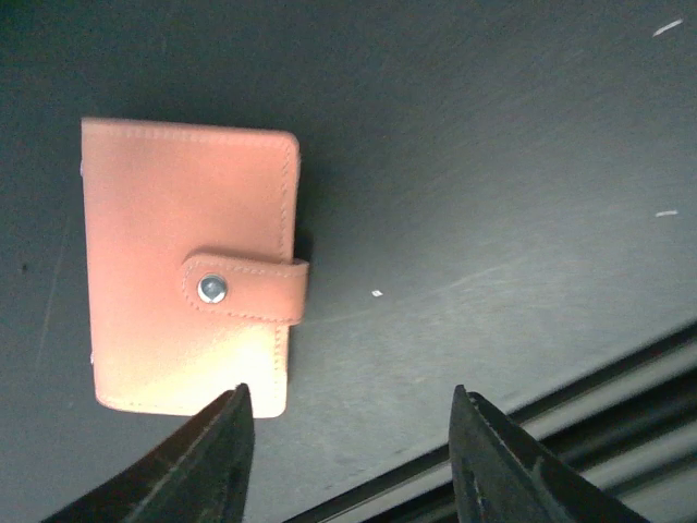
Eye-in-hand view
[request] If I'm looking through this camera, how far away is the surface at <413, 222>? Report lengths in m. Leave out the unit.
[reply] 0.164
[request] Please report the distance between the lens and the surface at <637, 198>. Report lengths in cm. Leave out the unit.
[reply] 15.8
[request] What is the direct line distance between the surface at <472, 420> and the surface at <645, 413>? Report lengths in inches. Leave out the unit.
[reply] 5.5
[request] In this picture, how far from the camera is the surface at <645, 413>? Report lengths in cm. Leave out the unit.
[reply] 17.3
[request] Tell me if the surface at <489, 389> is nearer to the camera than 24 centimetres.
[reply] Yes.
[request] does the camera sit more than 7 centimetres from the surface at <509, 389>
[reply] Yes.
